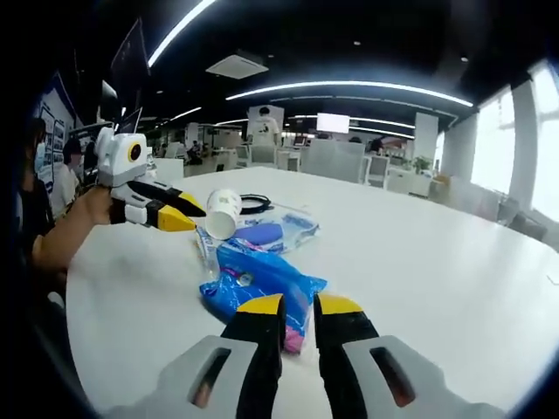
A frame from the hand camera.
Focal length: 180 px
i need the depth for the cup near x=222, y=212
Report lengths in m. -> Estimated at 0.276 m.
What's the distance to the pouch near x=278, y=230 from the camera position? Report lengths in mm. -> 345 mm, roughly.
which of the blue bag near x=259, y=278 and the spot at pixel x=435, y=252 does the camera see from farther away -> It would be the spot at pixel x=435, y=252.
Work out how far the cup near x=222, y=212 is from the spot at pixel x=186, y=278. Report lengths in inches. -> It's about 4.6 in.
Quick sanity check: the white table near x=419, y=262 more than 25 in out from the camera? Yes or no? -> no
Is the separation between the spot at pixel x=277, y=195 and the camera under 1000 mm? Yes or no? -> yes
